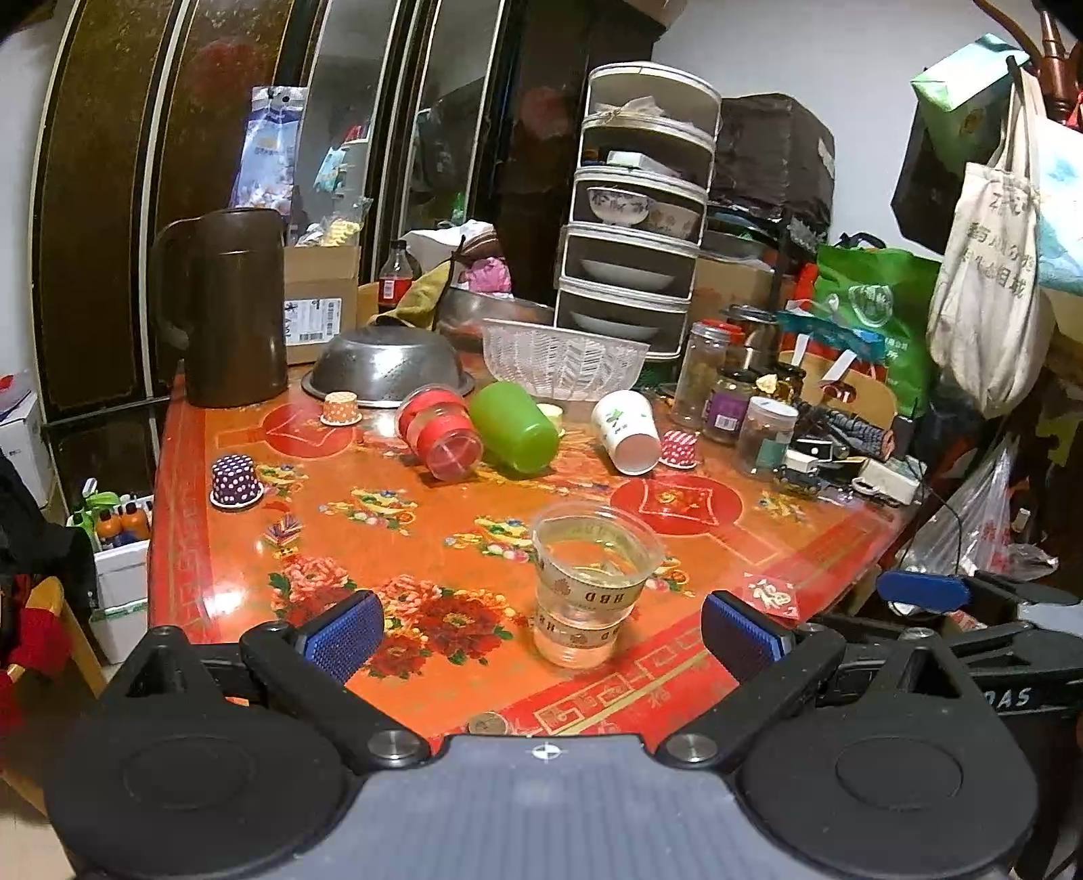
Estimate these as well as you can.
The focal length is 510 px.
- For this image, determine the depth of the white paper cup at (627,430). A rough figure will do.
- about 51 centimetres
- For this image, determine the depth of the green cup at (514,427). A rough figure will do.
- about 48 centimetres
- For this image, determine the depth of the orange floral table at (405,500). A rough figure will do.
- about 43 centimetres
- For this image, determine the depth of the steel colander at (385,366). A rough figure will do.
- about 63 centimetres
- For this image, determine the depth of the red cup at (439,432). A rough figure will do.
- about 44 centimetres
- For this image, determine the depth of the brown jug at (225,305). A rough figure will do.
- about 52 centimetres
